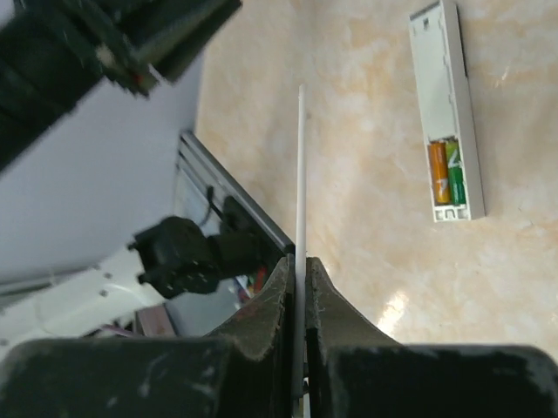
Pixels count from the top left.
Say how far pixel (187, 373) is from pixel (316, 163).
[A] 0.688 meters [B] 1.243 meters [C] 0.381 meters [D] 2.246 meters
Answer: C
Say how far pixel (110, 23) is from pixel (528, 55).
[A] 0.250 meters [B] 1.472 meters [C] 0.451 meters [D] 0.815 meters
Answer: A
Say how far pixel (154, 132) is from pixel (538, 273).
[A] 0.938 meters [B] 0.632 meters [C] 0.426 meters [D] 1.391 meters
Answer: B
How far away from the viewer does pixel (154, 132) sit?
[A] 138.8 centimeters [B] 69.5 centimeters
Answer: B
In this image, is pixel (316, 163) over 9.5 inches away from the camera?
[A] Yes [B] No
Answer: A
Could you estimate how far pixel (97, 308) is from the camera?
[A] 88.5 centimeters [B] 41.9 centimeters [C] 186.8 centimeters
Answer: B
